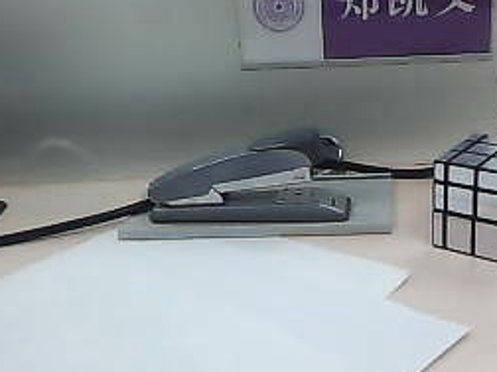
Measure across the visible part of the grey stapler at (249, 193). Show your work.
Actual size ~ 4.9 cm
Edge pixels: (249, 146), (249, 221)
Apparent size = 221 - 146 = 75 px
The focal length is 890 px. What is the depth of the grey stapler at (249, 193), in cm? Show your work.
Distance = focal length * actual size / apparent size = 890 * 4.9 / 75 = 58.1 cm
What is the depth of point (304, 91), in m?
0.65
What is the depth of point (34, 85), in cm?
66.6
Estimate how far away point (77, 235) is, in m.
0.60
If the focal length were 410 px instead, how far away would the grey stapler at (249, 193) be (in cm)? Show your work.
Distance = focal length * actual size / apparent size = 410 * 4.9 / 75 = 26.8 cm
